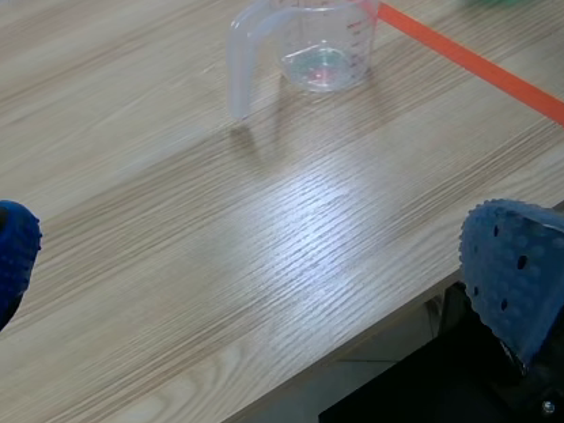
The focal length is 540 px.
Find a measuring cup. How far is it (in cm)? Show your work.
Pixel: (299, 10)
Edge pixels: (227, 47), (378, 4)
Span in the image = √((378 - 227)² + (47 - 4)²) = 157 px
Physical span ≈ 11.4 cm
Distance = focal length · physical span / span in the image = 540 · 11.4 / 157 = 39.2 cm
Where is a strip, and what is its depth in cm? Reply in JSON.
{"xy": [549, 105], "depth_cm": 38.7}
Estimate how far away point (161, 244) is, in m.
0.373
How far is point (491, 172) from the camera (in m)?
0.359
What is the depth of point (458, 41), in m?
0.450
